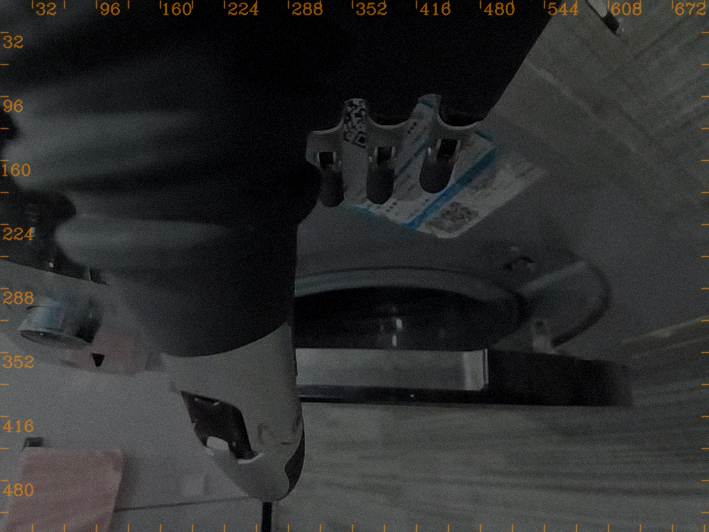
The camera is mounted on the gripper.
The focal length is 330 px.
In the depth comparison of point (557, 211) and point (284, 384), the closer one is point (284, 384).
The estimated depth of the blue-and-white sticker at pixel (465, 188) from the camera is twenty centimetres.
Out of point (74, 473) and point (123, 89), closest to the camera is point (123, 89).
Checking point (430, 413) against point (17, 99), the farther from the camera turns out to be point (430, 413).
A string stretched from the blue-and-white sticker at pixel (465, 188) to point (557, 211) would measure seven centimetres.
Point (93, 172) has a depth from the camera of four centimetres.
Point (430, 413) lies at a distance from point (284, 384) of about eighty-seven centimetres.
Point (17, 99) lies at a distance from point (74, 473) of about one hundred sixty-six centimetres.
